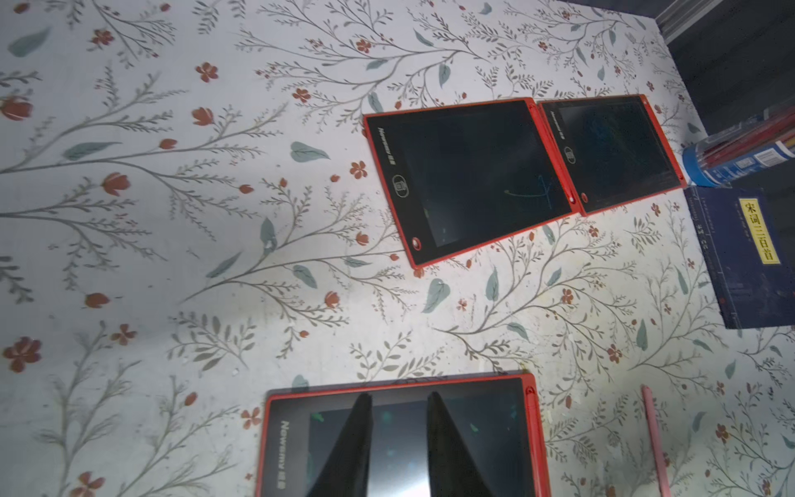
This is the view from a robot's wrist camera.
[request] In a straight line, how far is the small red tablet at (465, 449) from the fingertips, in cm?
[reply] Distance is 3 cm.
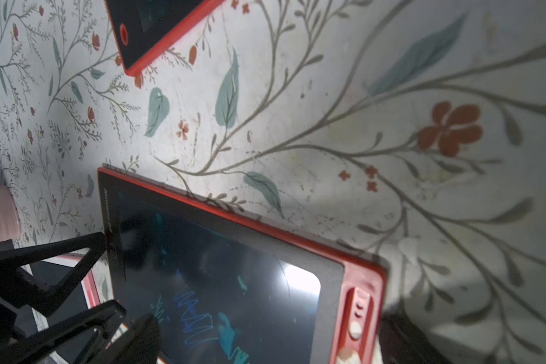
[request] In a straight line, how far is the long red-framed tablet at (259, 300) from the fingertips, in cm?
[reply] Distance is 3 cm.
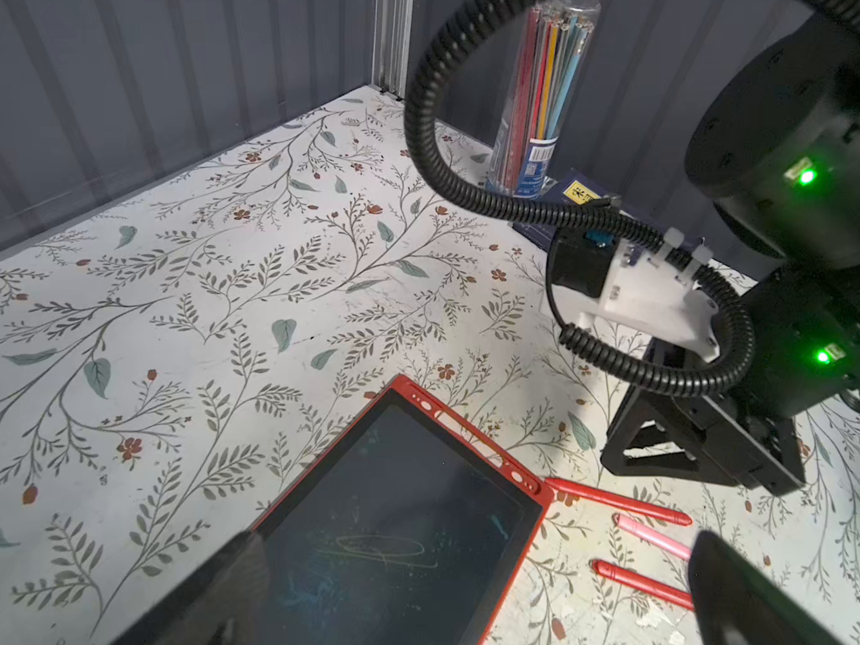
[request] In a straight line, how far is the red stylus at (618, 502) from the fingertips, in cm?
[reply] Distance is 26 cm.
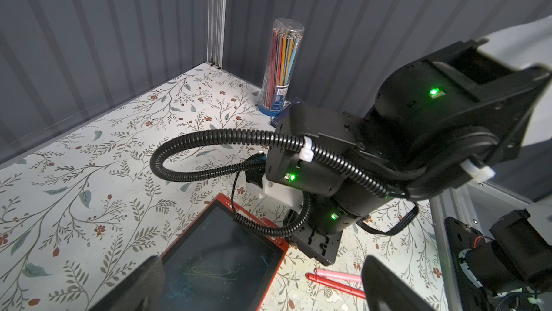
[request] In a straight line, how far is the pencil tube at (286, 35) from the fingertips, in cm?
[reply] Distance is 43 cm.
